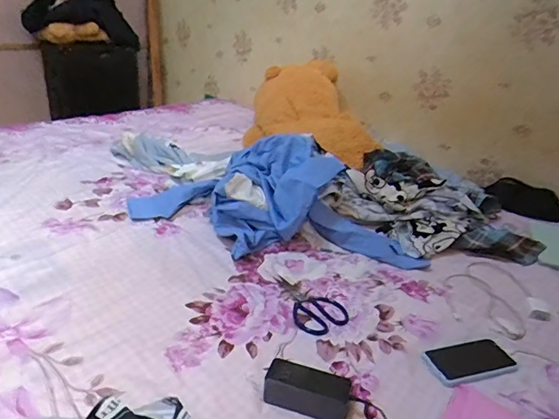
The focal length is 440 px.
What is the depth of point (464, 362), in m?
0.794
